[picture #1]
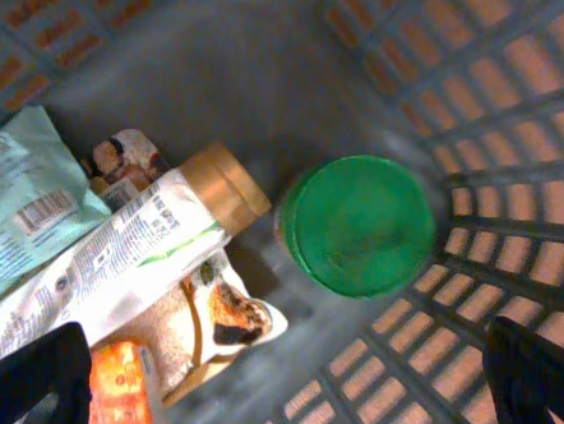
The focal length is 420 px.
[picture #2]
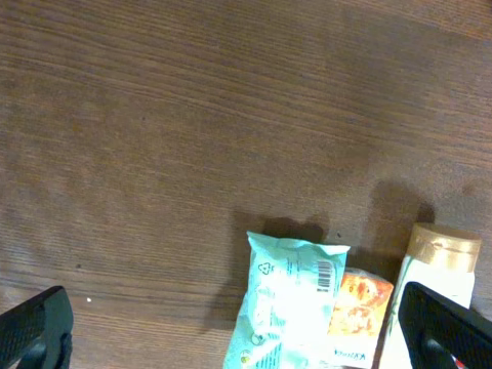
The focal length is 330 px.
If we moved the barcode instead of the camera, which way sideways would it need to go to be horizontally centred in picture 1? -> Right.
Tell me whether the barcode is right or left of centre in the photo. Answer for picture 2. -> Right.
